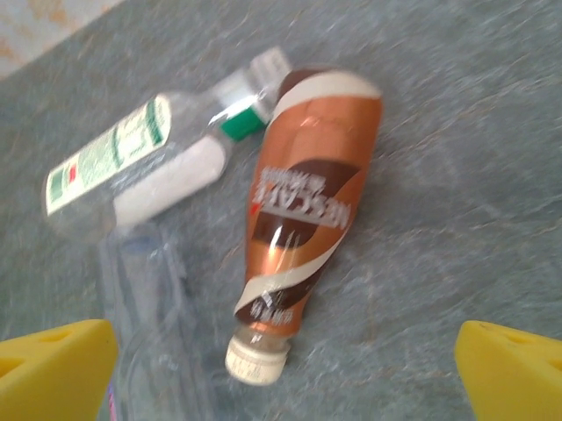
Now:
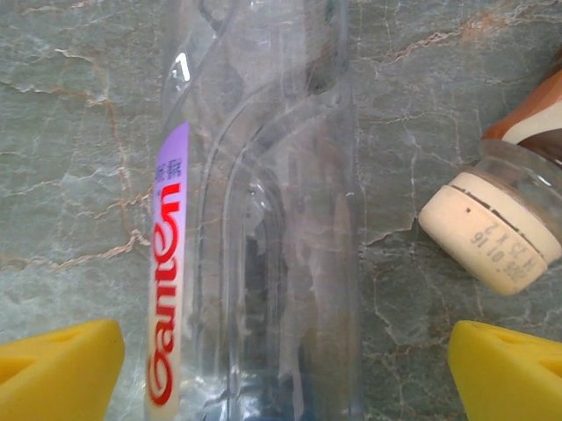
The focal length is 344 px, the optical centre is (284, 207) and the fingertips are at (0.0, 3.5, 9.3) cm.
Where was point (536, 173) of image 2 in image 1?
[252, 333]
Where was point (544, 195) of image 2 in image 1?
[263, 343]
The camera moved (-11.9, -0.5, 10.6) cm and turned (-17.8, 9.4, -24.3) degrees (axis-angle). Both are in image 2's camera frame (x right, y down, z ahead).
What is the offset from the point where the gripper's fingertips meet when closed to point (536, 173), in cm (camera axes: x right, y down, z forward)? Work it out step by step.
Same point in image 1: (252, 333)
Lens distortion: small
Without the rotation = (252, 333) rotated by (17.8, -9.4, 24.3) degrees = (171, 191)
Shift in x = 171 - 536 = -365 px
Pixels from centre = 171 - 284 = -113 px
Depth = (focal length × move right - pixels from centre × move ahead) / shift = (344 × (-11.9) - (-113) × 10.6) / (-365) = (-4093.6 - (-1197.8)) / (-365) = -2895.8 / (-365) = 7.9 cm
Right of the camera = (x - centre x) × depth / focal length = (536 - 284) × 7.9 / 344 = 5.8 cm
Down from the camera = (y - centre y) × depth / focal length = (173 - 207) × 7.9 / 344 = -0.8 cm
Offset = (right, down, depth) - fingertips = (5.8, -0.8, 7.9) - (0.0, 3.5, 9.3) = (5.8, -4.3, -1.4) cm
If I closed now, would that point be between the fingertips? no
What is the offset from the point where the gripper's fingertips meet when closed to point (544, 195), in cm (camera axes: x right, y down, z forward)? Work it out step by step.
Same point in image 1: (263, 343)
Lens distortion: small
Without the rotation = (263, 343) rotated by (17.8, -9.4, 24.3) degrees = (179, 204)
Shift in x = 179 - 544 = -365 px
Pixels from centre = 179 - 284 = -105 px
Depth = (focal length × move right - pixels from centre × move ahead) / shift = (344 × (-11.9) - (-105) × 10.6) / (-365) = (-4093.6 - (-1113)) / (-365) = -2980.6 / (-365) = 8.2 cm
Right of the camera = (x - centre x) × depth / focal length = (544 - 284) × 8.2 / 344 = 6.2 cm
Down from the camera = (y - centre y) × depth / focal length = (195 - 207) × 8.2 / 344 = -0.3 cm
Offset = (right, down, depth) - fingertips = (6.2, -0.3, 8.2) - (0.0, 3.5, 9.3) = (6.2, -3.8, -1.1) cm
If I closed now, would that point be between the fingertips? no
